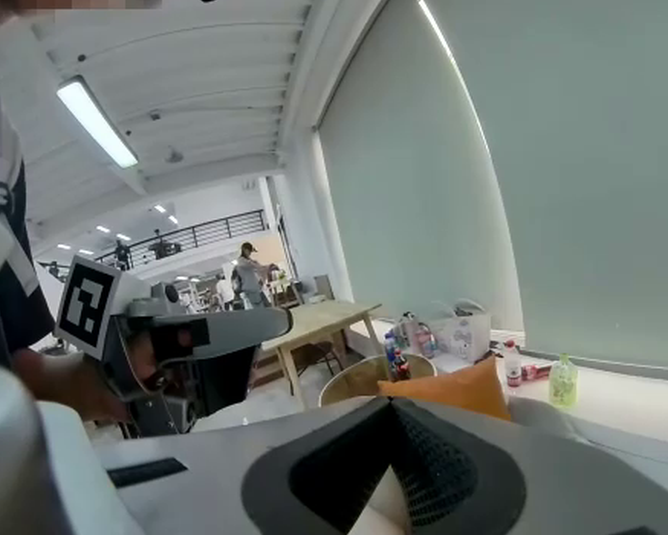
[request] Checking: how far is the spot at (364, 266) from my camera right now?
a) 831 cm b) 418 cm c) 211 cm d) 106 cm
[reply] c)
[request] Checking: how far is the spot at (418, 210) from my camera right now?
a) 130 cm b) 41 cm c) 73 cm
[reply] a)
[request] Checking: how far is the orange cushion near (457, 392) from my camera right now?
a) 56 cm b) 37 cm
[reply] a)
